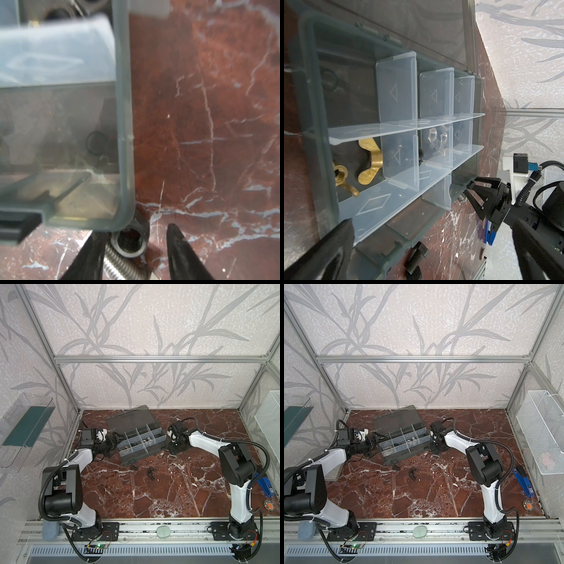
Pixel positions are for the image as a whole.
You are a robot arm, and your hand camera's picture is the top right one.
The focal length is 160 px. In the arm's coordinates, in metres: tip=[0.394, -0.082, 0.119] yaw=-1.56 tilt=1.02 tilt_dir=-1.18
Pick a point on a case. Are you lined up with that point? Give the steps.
Case: pixel (347, 79)
Spot straight below the gripper: (354, 193)
Gap right in the image ≈ 0.012 m, ignoring height (the point only appears left of the landing spot because of the viewpoint)
Gap up in the image ≈ 0.095 m
Image right, in the arm's axes = (cos(yaw), sin(yaw)) = (cos(-1.56), sin(-1.56)) = (0.011, -1.000)
Image up, in the arm's axes = (-sin(yaw), cos(yaw)) = (1.000, 0.011)
Move = gap right × image right + gap up × image up = 0.012 × (0.011, -1.000) + 0.095 × (1.000, 0.011) = (0.095, -0.011) m
Target = tip + move = (0.394, -0.082) + (0.095, -0.011) = (0.489, -0.093) m
Length of the move = √(0.095² + (-0.011)²) = 0.096 m
Lined up (within 0.02 m)? 0.096 ≥ 0.02, so no
